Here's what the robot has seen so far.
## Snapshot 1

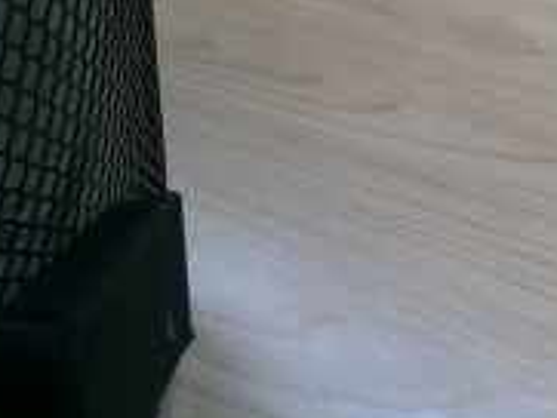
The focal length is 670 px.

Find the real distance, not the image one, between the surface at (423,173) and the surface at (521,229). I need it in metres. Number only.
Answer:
0.039
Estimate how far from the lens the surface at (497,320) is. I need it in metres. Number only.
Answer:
0.198
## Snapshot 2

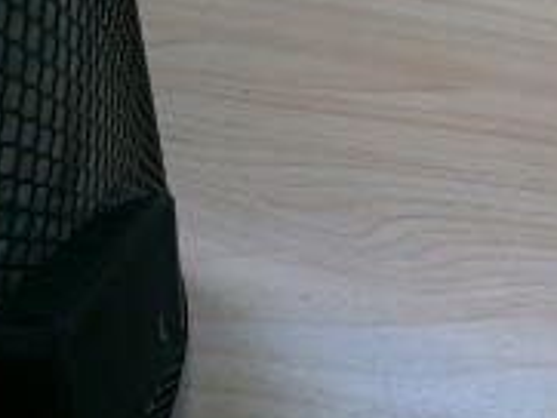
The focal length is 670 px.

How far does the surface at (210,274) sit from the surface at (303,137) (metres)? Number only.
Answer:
0.064
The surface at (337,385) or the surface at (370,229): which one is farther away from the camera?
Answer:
surface at (370,229)
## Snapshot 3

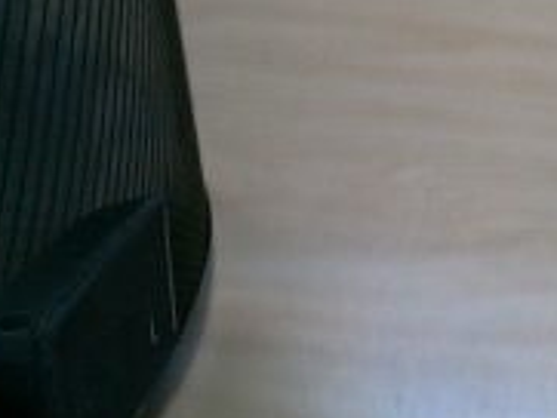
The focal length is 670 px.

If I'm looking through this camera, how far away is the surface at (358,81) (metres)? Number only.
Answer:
0.255
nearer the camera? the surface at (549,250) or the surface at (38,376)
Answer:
surface at (38,376)
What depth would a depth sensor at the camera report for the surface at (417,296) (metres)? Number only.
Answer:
0.190
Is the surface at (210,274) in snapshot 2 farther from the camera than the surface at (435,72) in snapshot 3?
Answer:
no
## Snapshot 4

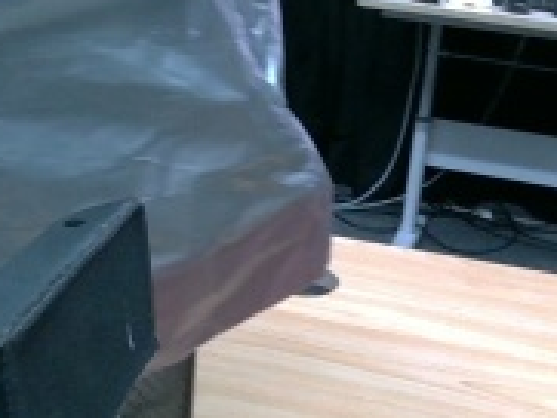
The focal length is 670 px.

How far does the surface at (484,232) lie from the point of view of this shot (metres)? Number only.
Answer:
2.049
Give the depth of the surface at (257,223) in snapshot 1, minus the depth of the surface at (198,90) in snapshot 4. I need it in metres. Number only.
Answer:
0.093
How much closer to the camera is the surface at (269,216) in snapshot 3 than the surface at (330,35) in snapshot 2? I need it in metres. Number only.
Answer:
0.062
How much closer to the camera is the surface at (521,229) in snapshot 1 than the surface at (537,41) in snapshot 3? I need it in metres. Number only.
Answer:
0.041
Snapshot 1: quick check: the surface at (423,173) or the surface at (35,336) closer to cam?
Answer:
surface at (35,336)
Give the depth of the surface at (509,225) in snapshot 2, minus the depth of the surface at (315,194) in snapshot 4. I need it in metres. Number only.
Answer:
0.049
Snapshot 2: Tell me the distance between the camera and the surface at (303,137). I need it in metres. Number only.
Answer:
0.242
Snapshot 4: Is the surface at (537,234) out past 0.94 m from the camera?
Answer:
yes
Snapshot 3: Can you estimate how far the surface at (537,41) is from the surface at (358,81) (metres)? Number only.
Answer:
0.077
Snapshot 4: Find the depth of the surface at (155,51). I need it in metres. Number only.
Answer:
0.121
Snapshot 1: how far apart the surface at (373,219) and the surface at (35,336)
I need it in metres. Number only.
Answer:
0.166
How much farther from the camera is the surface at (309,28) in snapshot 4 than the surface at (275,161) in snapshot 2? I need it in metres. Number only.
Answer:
1.952
